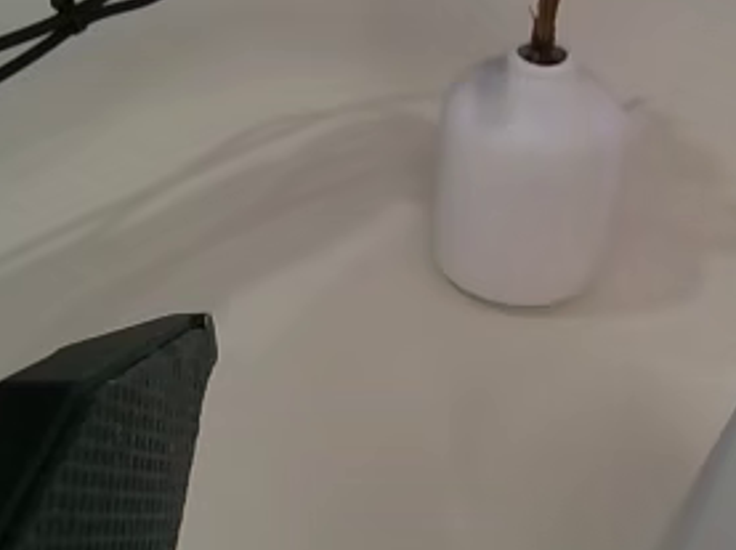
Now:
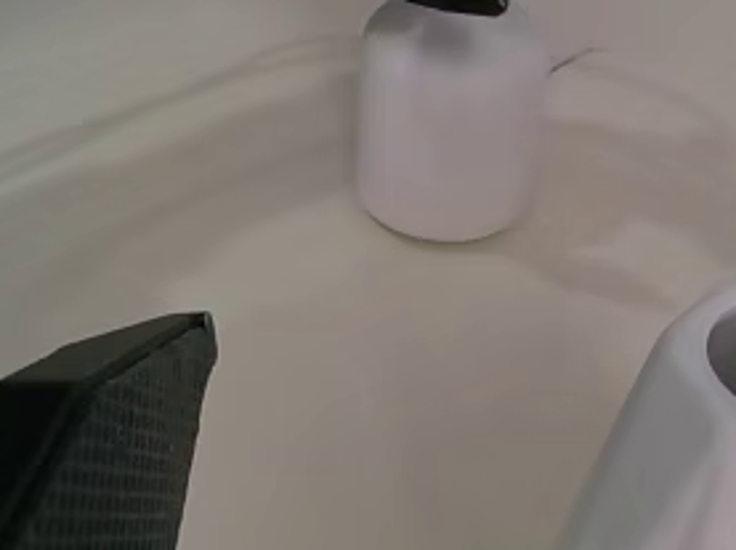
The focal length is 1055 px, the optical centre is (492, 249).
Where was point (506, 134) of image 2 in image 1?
[567, 188]
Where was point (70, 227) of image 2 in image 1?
[145, 279]
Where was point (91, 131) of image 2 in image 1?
[162, 186]
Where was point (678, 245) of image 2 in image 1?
[733, 294]
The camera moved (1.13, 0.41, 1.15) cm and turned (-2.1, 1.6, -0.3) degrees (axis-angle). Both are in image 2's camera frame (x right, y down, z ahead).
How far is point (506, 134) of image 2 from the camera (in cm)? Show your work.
Same point in image 1: (567, 188)
Lens distortion: small
Corrected for the turn = (567, 188) rotated by (2.1, -1.6, 0.3) degrees = (538, 150)
Parallax in x = 538 - 506 = 32 px
Pixels from centre = 538 - 492 = 46 px
Depth = (focal length × move right - pixels from centre × move ahead) / parallax = (1055 × 1.13 - 46 × 1.15) / 32 = (1192.15 - 52.9) / 32 = 1139.25 / 32 = 35.6 cm
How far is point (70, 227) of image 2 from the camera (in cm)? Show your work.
Same point in image 1: (145, 279)
Lens distortion: small
Corrected for the turn = (145, 279) rotated by (2.1, -1.6, 0.3) degrees = (112, 239)
Parallax in x = 112 - 70 = 42 px
Pixels from centre = 112 - 492 = -380 px
Depth = (focal length × move right - pixels from centre × move ahead) / parallax = (1055 × 1.13 - (-380) × 1.15) / 42 = (1192.15 - (-437)) / 42 = 1629.15 / 42 = 38.8 cm
